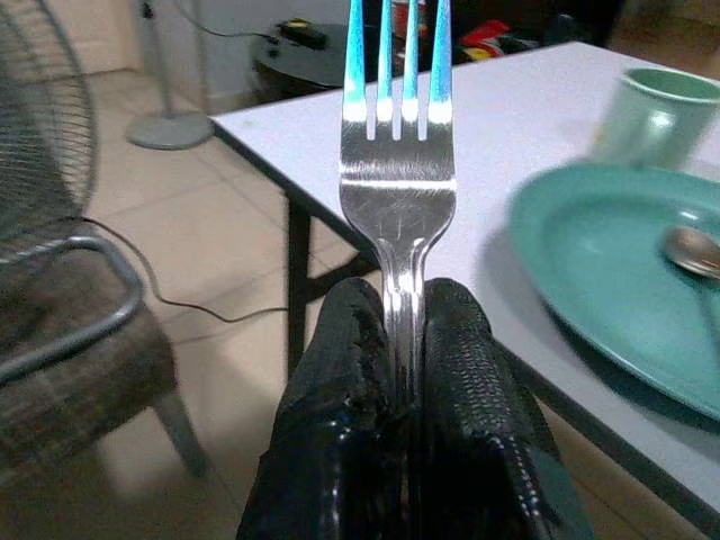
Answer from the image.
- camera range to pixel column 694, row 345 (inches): 9
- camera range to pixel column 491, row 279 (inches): 10
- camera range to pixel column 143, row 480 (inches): 31
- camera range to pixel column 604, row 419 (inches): 8
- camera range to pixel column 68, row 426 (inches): 20
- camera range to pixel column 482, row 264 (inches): 11
